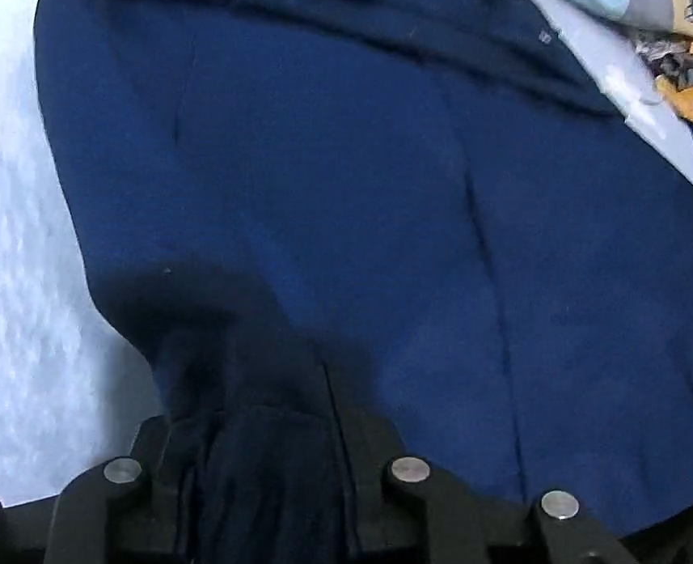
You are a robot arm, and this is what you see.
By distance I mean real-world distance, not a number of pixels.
Input: Please determine how far apart the spot at column 618, row 375 and the spot at column 230, row 14 are.
Output: 306 mm
Input: Which of the two, the spot at column 381, row 260 or the spot at column 618, row 375, is further from the camera?
Output: The spot at column 618, row 375
Input: What depth does the camera see the spot at column 353, row 490 at?
Output: 79 mm
